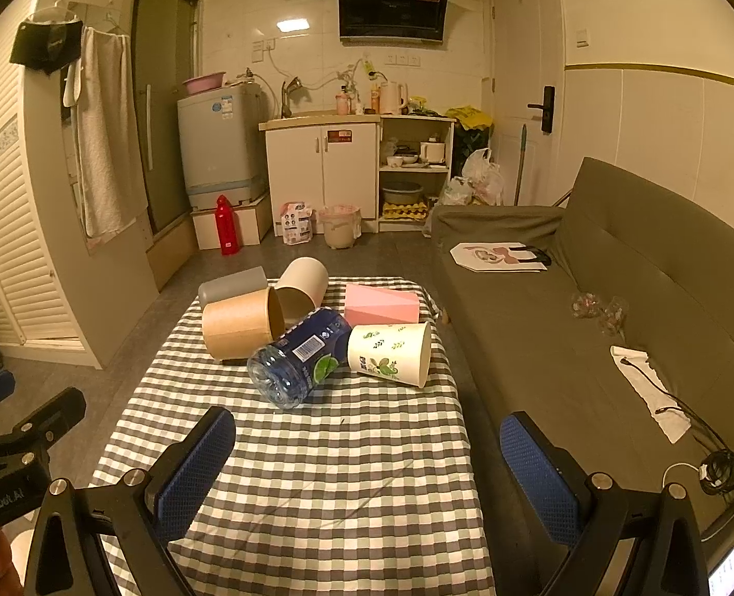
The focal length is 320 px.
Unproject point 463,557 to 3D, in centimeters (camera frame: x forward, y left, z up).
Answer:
(17.5, -7.5, -19.8)

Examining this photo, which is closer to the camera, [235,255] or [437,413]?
[437,413]

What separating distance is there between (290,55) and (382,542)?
2591 mm

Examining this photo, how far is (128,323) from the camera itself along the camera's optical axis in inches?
48.07

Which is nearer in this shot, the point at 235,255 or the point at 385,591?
the point at 385,591

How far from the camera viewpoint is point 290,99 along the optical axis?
6.443 ft

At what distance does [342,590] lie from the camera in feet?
0.522

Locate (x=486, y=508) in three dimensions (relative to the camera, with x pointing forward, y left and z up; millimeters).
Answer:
(608, -291, -506)

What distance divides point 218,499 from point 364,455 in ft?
0.470

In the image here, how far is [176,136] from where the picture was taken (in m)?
1.599

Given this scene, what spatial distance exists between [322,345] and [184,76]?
2.366m

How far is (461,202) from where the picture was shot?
193.4 centimetres

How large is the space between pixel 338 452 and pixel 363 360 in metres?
0.101

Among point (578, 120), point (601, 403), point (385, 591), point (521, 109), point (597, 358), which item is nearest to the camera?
point (385, 591)

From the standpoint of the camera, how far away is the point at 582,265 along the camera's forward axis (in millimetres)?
925

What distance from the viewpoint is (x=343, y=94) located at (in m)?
1.777

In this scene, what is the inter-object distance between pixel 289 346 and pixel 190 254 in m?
1.997

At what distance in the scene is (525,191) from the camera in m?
1.571

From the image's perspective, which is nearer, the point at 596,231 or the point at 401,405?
the point at 401,405

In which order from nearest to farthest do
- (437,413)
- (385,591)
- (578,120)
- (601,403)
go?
(385,591), (437,413), (601,403), (578,120)

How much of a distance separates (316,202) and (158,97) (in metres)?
1.282

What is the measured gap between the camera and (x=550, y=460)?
70mm

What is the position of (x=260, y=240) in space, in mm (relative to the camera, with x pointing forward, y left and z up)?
(2023, 709, 386)
